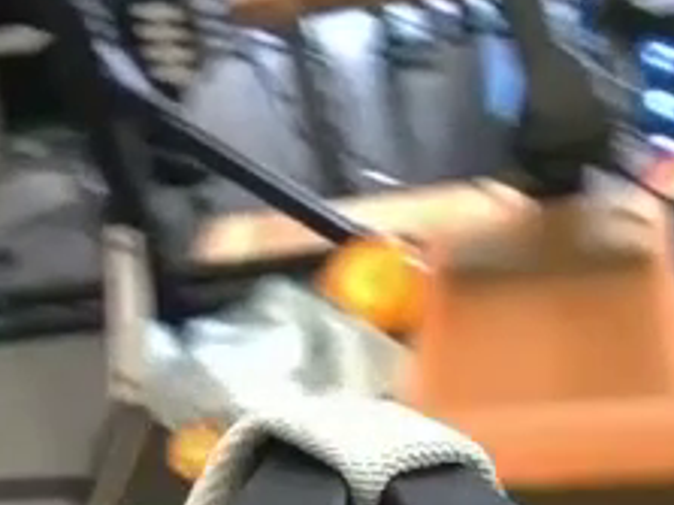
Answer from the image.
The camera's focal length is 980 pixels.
distance from camera to the point at x=524, y=349 (m) = 0.825
depth to the point at x=243, y=497 (m) = 0.083
the point at x=330, y=436 depth estimate (m) = 0.096
